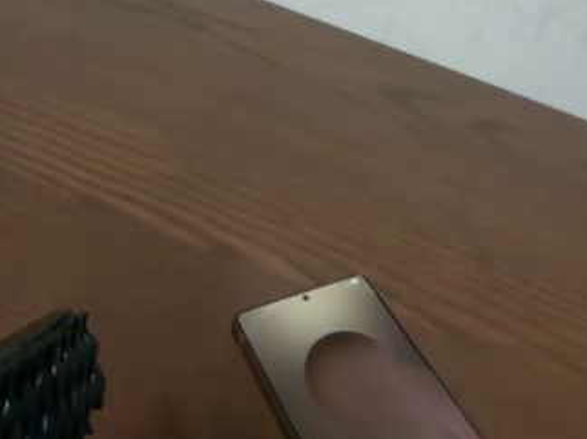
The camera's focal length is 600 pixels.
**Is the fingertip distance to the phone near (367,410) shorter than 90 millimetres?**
no

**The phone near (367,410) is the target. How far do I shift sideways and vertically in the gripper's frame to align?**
6 millimetres left and 150 millimetres down

